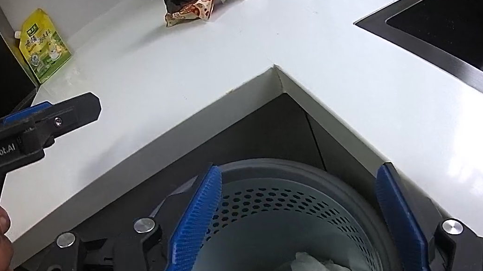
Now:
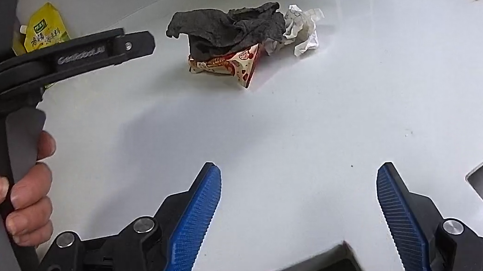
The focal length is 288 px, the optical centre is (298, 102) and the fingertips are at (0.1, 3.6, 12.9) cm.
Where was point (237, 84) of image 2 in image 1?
[202, 21]
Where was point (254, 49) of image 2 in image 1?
out of view
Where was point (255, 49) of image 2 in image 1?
out of view
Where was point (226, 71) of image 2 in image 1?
[193, 15]
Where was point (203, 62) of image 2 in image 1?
[177, 12]
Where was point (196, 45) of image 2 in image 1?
[170, 0]
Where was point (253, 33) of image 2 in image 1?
out of view
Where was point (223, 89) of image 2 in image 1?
[193, 26]
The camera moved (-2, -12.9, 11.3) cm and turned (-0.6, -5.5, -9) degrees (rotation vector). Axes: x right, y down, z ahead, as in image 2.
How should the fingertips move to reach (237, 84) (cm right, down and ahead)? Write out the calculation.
In image 1: (202, 21)
Lens distortion: too large to triangulate
Depth by eye ≈ 31.5 cm
Right of the camera ≈ -6.8 cm
Down from the camera ≈ -2.1 cm
Offset = (right, down, depth) − fingertips = (-6.8, -2.1, 31.5) − (0.1, 3.6, 12.9) = (-6.9, -5.7, 18.6) cm
If I closed now, would that point be between the fingertips? no
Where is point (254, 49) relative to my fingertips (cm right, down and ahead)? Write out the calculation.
In image 1: out of view, so can't triangulate
Depth by eye ≈ 29.3 cm
Right of the camera ≈ -4.6 cm
Down from the camera ≈ -5.6 cm
Offset = (right, down, depth) − fingertips = (-4.6, -5.6, 29.3) − (0.1, 3.6, 12.9) = (-4.7, -9.2, 16.4) cm
If I closed now, would that point be between the fingertips? no
